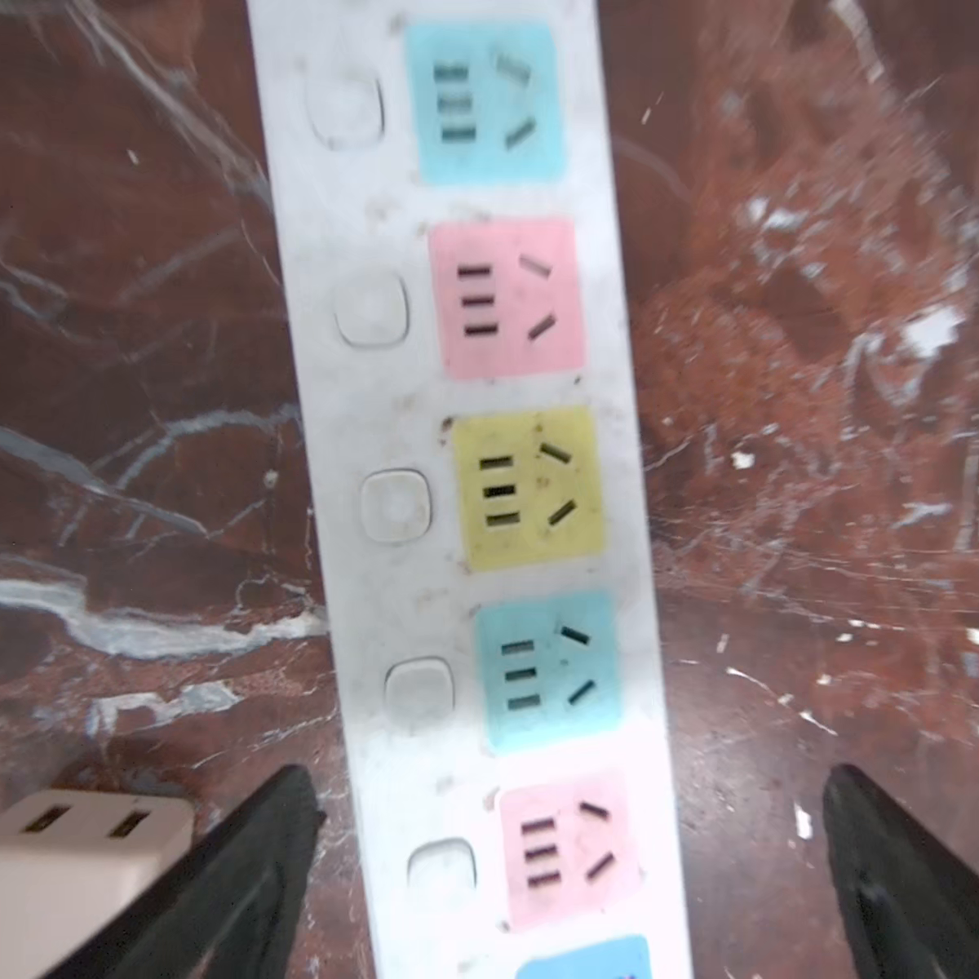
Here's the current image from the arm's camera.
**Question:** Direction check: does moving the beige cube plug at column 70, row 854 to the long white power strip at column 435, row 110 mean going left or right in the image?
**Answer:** right

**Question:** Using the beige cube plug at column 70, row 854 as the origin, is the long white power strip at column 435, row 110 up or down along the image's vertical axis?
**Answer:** up

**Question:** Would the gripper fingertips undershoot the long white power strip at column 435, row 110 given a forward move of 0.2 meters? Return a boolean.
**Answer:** false

